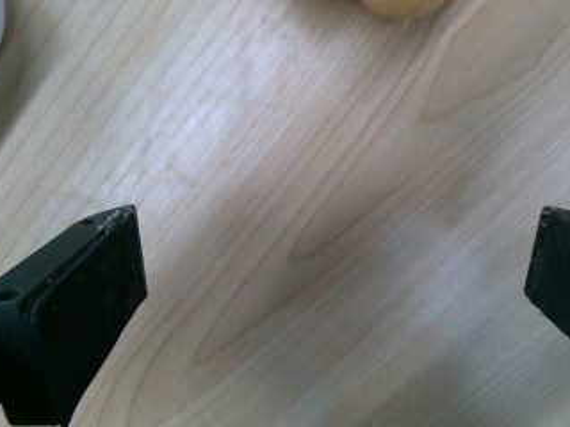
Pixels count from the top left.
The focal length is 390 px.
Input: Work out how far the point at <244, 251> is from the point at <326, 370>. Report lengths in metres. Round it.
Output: 0.05 metres
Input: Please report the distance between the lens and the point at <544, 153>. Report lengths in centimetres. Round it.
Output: 11 centimetres
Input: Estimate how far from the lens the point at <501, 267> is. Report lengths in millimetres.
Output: 119 millimetres
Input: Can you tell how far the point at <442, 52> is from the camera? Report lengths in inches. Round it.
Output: 4 inches
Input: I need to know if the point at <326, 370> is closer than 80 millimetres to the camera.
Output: no
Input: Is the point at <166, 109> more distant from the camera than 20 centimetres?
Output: no
